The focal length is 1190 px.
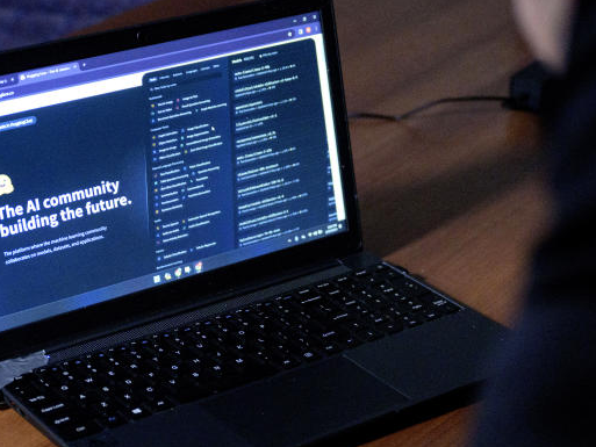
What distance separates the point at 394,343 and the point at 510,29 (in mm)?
798

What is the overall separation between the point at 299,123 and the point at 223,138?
0.08 metres

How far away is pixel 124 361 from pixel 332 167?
0.27m

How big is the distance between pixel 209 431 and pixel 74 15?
130 cm

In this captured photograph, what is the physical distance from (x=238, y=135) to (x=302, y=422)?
11.2 inches

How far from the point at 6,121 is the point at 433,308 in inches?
15.7

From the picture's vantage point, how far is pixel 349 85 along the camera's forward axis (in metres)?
1.52

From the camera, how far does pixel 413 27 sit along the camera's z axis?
66.3 inches

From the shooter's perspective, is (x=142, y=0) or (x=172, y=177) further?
(x=142, y=0)

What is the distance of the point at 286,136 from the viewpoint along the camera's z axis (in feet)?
3.56

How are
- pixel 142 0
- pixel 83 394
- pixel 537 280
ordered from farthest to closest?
pixel 142 0, pixel 83 394, pixel 537 280

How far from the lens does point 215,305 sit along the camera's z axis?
106 cm

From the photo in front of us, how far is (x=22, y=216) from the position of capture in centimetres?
98

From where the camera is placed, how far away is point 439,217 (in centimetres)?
123

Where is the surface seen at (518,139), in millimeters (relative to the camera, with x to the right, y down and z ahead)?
(260, -98, 1389)

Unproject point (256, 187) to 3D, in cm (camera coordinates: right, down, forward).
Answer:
(-4, -3, 107)

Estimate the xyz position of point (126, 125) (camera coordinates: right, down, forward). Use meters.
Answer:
(-0.15, -0.08, 1.02)

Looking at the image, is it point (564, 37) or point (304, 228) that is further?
point (304, 228)

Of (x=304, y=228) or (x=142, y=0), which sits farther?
(x=142, y=0)

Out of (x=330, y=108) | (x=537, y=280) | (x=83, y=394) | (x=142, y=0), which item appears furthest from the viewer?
(x=142, y=0)

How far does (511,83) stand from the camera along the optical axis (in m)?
1.45

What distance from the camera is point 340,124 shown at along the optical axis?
3.62 feet

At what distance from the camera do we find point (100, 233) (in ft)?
3.33
